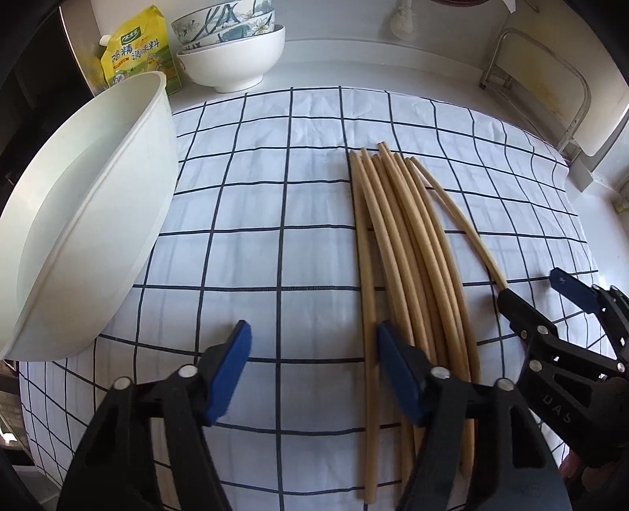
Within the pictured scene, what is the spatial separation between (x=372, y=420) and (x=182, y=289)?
0.131m

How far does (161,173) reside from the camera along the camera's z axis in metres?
0.122

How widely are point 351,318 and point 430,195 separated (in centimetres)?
11.0

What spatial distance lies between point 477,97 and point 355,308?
0.416 metres

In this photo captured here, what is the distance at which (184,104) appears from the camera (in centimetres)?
23.5

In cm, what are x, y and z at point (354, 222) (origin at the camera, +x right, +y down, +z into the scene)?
(2.5, -2.6, 14.9)

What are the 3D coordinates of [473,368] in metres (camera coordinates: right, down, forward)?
(0.089, 0.059, 0.104)

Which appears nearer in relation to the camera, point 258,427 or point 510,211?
point 258,427

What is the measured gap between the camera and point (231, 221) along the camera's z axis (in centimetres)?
15.0

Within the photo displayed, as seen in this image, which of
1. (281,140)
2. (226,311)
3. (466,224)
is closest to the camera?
(226,311)

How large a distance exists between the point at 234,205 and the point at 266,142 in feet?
0.222

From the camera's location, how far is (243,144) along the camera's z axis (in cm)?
18.0

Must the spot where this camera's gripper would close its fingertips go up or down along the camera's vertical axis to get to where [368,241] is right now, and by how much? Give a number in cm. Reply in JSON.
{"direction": "up", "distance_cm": 4.8}

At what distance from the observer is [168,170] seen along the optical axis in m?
0.133

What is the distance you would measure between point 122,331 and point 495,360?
24.4cm

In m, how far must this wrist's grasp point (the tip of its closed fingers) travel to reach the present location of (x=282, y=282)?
0.030

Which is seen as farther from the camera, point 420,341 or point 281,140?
point 281,140

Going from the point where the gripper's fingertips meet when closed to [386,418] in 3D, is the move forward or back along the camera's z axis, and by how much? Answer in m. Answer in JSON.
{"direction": "back", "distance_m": 0.027}

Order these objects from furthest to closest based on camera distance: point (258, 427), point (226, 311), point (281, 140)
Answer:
1. point (281, 140)
2. point (226, 311)
3. point (258, 427)

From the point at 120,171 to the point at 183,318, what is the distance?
0.088 meters

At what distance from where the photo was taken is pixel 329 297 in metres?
0.129

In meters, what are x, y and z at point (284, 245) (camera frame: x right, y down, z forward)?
(-0.018, -0.011, 0.142)

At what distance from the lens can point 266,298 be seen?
0.129 meters

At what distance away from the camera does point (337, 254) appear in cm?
13.9

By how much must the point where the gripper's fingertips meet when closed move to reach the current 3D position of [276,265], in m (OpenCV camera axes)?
(-0.021, -0.034, 0.006)

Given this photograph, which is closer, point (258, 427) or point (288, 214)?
point (258, 427)

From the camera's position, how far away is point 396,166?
0.164 m
